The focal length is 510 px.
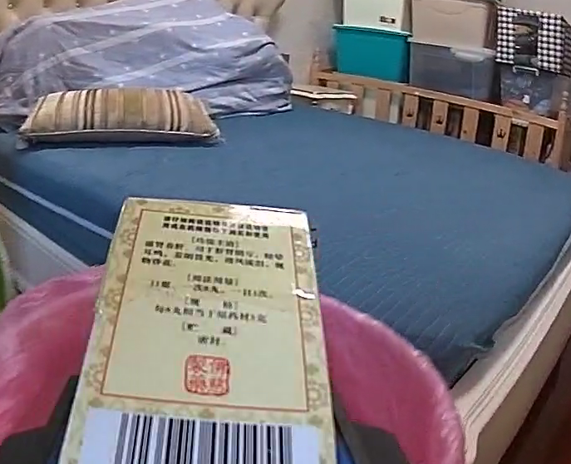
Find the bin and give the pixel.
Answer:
(418, 405)

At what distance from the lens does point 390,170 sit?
1.351m

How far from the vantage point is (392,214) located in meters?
1.001

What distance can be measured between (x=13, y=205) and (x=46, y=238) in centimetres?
22.8

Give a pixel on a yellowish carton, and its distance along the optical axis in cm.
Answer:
(202, 372), 9.7 cm

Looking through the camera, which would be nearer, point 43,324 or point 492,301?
point 43,324

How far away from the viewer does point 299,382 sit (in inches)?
3.91

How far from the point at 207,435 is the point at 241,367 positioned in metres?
0.017

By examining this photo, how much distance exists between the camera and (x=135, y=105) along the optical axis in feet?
4.420

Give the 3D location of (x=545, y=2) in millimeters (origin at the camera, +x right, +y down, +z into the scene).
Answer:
(1954, -1656, 3128)

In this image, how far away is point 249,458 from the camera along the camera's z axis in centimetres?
8.5

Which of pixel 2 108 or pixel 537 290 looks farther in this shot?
pixel 2 108

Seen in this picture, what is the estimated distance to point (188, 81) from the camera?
1859 millimetres

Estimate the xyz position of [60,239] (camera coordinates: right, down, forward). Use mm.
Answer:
(-514, 13, 1097)

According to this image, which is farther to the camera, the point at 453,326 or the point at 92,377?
the point at 453,326

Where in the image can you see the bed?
(368, 205)

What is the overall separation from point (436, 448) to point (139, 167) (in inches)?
40.59

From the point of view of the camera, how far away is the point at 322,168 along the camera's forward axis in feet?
4.230

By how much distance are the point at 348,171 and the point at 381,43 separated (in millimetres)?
2221

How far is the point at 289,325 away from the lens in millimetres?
111
